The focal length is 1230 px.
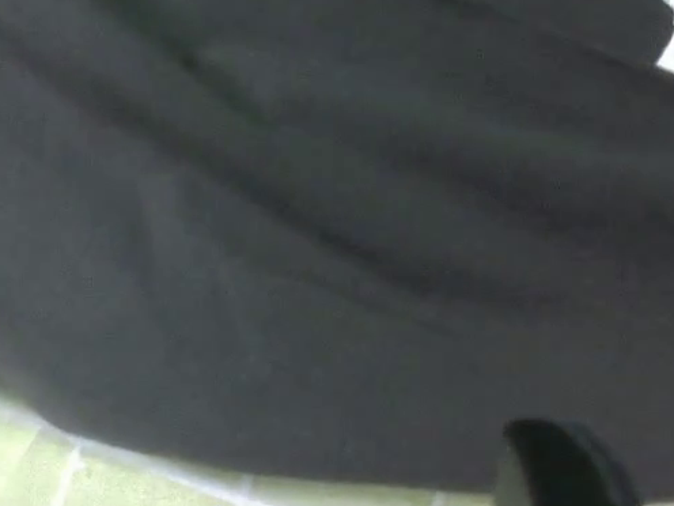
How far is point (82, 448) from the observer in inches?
13.42

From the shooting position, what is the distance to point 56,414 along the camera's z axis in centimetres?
33.8

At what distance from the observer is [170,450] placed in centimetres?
33.4

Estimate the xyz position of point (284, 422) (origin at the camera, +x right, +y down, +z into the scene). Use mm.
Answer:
(-14, 45, 330)

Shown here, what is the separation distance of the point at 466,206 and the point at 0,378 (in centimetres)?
13.9

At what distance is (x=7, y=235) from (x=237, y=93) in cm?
7.7

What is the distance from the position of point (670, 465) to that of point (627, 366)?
26 mm

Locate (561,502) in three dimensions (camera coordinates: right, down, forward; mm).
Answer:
(17, 19, 97)

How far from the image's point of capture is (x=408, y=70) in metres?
0.340

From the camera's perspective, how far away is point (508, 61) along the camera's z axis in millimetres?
338

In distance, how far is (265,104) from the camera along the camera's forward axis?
1.123 ft

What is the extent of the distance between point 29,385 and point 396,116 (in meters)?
0.126

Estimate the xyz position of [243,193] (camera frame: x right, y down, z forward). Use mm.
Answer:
(-26, -16, 340)

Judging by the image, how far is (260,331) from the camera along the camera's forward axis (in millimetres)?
334

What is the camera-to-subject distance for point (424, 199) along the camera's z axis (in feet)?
1.099

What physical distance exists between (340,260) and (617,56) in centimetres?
9.1

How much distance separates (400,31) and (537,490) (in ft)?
0.842

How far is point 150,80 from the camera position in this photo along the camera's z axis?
0.344m
